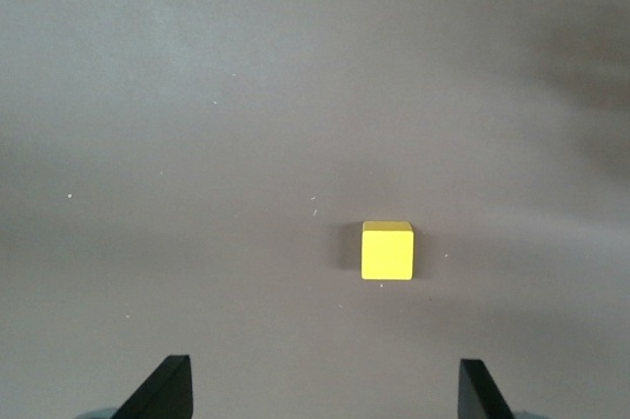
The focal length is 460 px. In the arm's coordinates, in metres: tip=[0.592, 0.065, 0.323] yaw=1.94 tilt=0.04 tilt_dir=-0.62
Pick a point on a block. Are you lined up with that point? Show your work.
Block: pixel (386, 240)
Going straight down, the gripper lands at: (356, 218)
Offset right in the image ≈ 0.031 m
Offset up in the image ≈ -0.014 m
Image right, in the arm's axes = (cos(yaw), sin(yaw)) = (cos(1.94), sin(1.94)) = (-0.361, 0.933)
Image up, in the arm's axes = (-sin(yaw), cos(yaw)) = (-0.933, -0.361)
Move = offset right × image right + offset up × image up = 0.031 × (-0.361, 0.933) + (-0.014) × (-0.933, -0.361) = (0.002, 0.034) m
Target = tip + move = (0.592, 0.065) + (0.002, 0.034) = (0.594, 0.099) m
Distance to move = √(0.002² + 0.034²) = 0.034 m
Lined up (within 0.02 m)? 0.034 ≥ 0.02, so no
